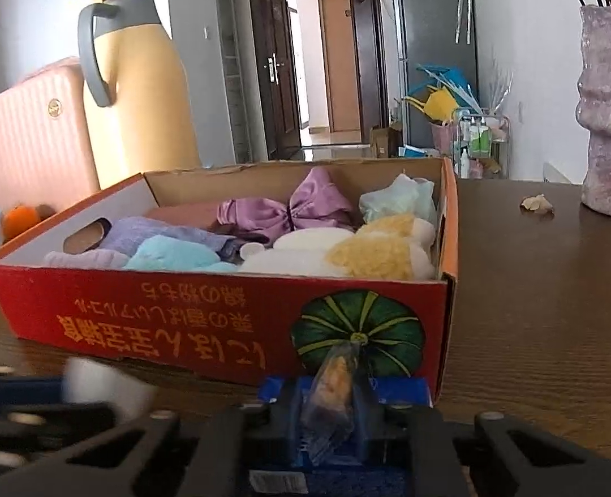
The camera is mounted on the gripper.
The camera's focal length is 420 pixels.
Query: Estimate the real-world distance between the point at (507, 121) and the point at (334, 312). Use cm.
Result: 189.4
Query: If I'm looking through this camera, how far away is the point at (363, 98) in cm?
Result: 437.2
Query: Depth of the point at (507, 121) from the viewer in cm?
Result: 171.5
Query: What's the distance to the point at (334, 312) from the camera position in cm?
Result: 17.0
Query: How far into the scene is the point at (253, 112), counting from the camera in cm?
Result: 390.1
